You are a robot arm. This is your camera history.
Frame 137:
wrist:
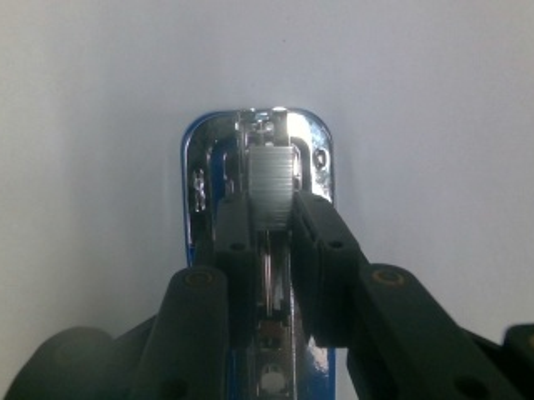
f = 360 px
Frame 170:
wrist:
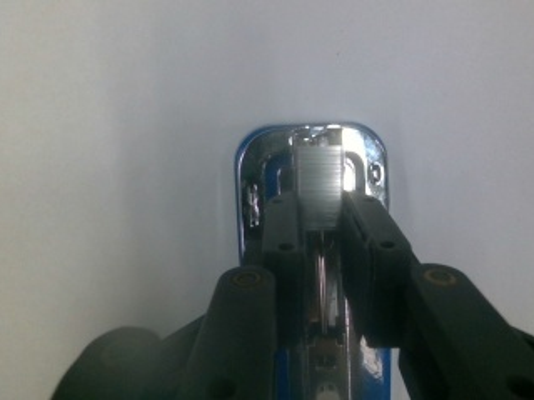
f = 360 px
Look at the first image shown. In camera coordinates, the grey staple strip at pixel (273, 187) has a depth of 96 mm.
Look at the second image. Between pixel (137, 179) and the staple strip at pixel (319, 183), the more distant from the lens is pixel (137, 179).
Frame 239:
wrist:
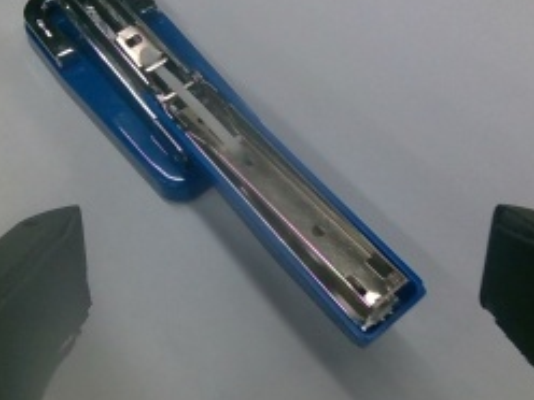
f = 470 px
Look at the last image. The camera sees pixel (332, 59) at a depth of 218 mm.
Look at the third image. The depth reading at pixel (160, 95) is 167 mm.
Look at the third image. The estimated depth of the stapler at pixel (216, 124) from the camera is 159 mm.
